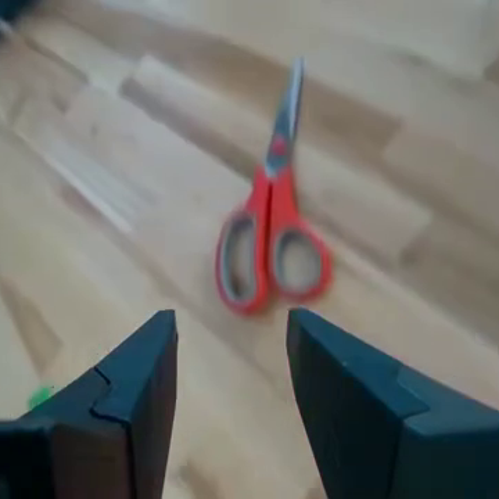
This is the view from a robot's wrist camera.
What's the distance from my viewpoint to the scissors at column 270, row 237? Give it in mm. -> 293 millimeters
In order to align with the scissors at column 270, row 237, should the arm translate left or right? -> Right
